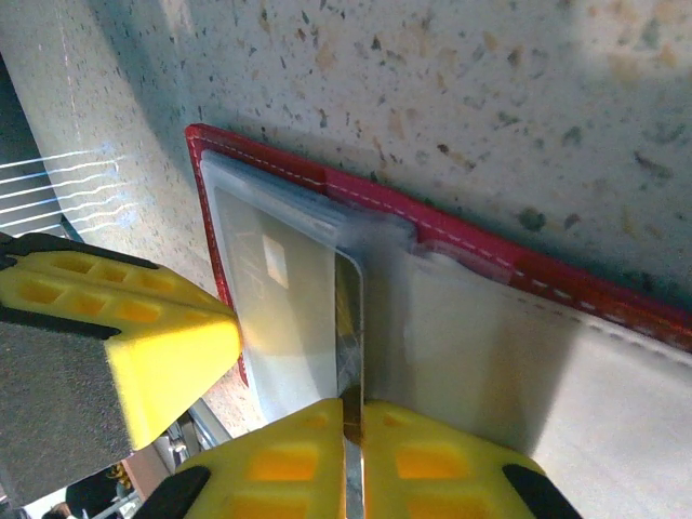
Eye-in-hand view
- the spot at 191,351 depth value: 11.7 centimeters
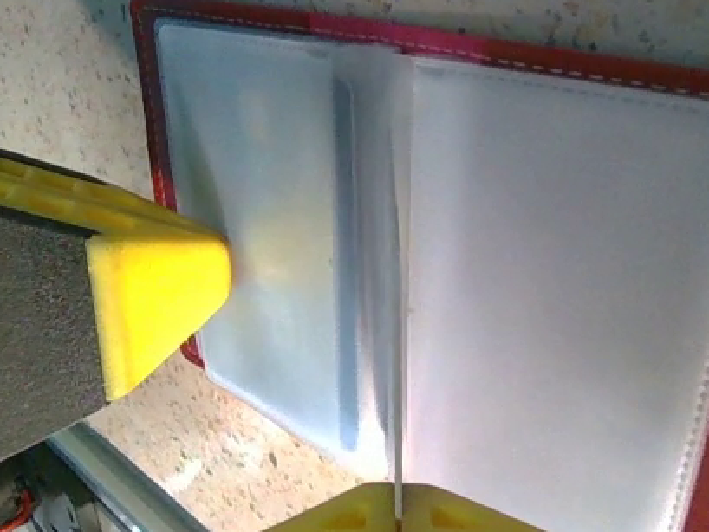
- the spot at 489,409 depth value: 11.9 centimeters
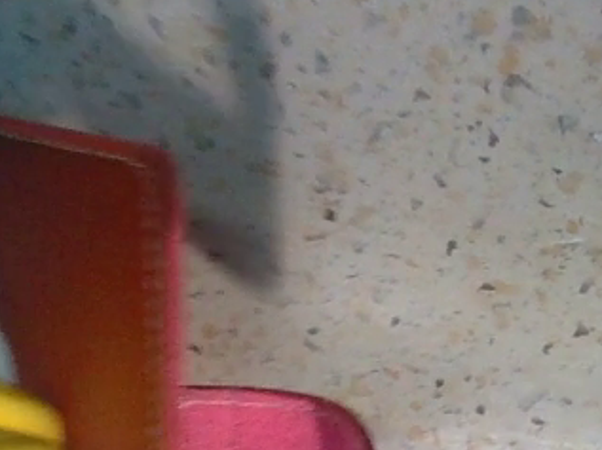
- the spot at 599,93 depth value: 11.2 centimeters
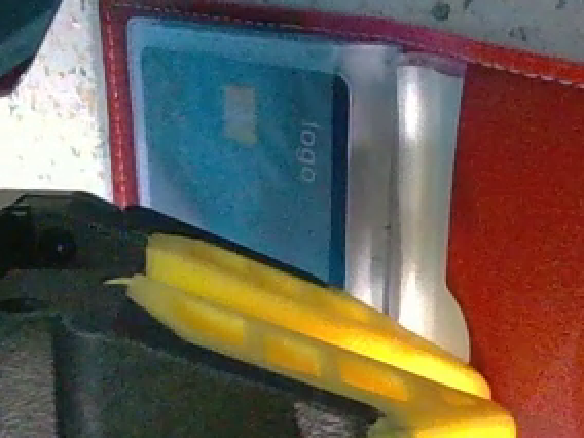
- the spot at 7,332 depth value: 9.1 centimeters
